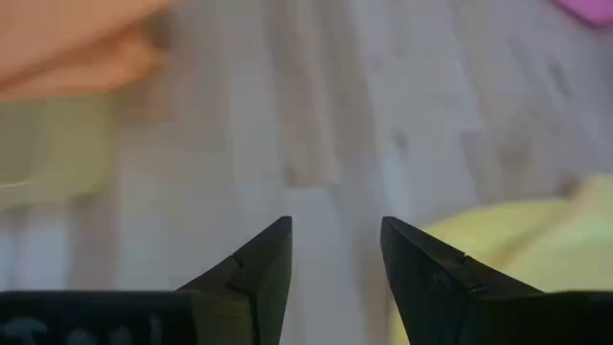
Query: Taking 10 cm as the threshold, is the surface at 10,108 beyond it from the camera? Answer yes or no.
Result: Yes
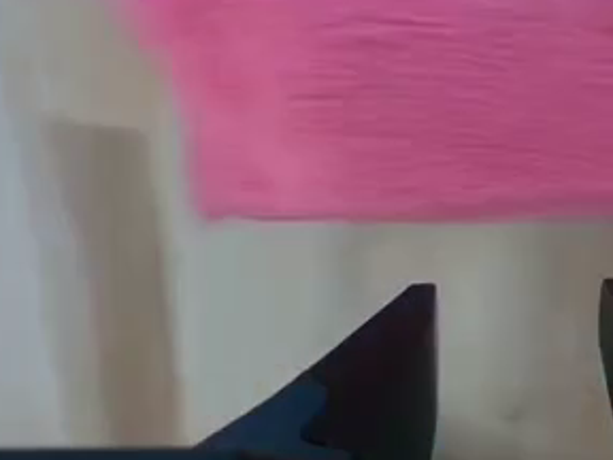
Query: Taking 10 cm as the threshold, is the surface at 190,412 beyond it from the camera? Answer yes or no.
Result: Yes
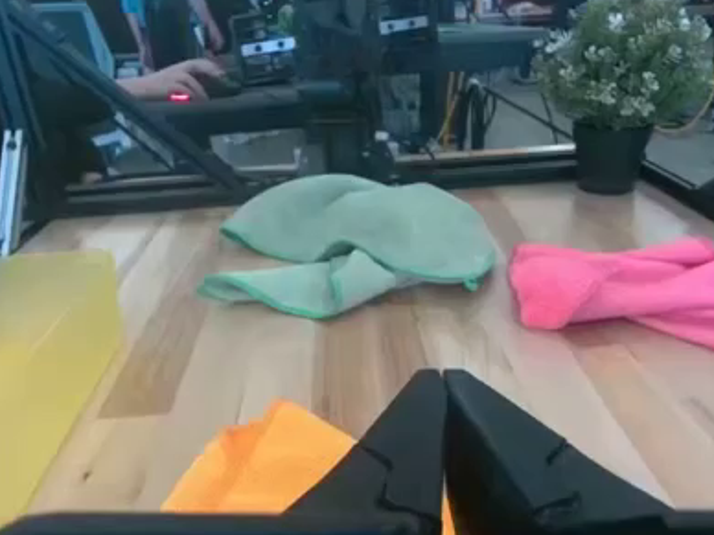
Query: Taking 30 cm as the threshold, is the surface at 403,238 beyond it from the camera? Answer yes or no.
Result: Yes
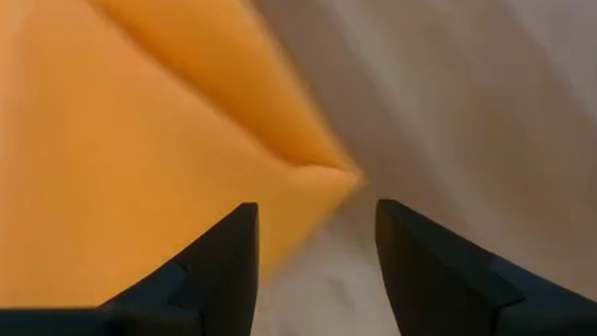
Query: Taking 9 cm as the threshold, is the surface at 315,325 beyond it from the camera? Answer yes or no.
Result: Yes
